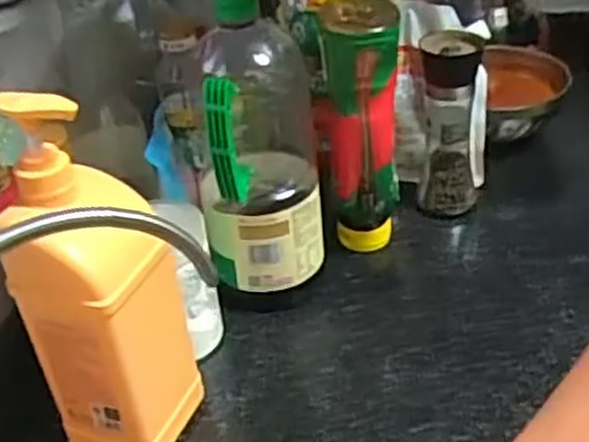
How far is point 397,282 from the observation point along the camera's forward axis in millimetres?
759

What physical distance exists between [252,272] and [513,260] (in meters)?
0.26

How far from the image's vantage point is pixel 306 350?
688 mm

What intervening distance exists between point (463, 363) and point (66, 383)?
12.70 inches

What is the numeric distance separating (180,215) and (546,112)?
44.4cm

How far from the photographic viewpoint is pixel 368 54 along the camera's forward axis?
0.66 metres

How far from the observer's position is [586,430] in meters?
0.36

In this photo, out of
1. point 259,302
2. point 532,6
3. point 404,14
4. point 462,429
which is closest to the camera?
point 462,429

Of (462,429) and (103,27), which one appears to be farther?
(103,27)

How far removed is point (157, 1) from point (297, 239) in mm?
294

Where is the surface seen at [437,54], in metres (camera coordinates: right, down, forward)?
(0.138, -0.160, 0.770)

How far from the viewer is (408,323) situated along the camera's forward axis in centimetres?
70.8

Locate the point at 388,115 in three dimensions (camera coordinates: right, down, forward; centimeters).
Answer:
(8.3, -9.3, 70.5)

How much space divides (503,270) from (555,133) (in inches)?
8.47

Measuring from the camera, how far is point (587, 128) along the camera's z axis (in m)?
0.89

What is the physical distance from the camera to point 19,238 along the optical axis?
341 mm

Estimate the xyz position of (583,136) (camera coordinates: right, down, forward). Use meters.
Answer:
(0.324, -0.094, 0.895)

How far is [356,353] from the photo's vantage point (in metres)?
0.68

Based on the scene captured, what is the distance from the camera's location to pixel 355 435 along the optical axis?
1.992 ft

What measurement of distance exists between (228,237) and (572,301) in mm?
314

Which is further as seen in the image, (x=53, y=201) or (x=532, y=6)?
(x=532, y=6)

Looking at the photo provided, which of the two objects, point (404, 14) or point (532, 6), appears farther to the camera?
point (532, 6)

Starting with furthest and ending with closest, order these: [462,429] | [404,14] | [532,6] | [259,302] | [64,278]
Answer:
1. [532,6]
2. [404,14]
3. [259,302]
4. [462,429]
5. [64,278]
